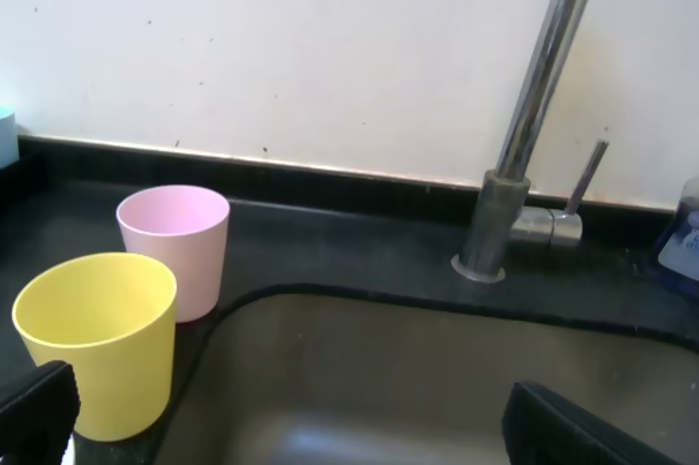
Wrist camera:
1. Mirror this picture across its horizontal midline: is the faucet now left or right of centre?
right
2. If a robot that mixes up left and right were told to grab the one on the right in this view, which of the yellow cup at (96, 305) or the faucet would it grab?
the yellow cup
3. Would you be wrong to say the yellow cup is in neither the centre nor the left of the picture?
yes
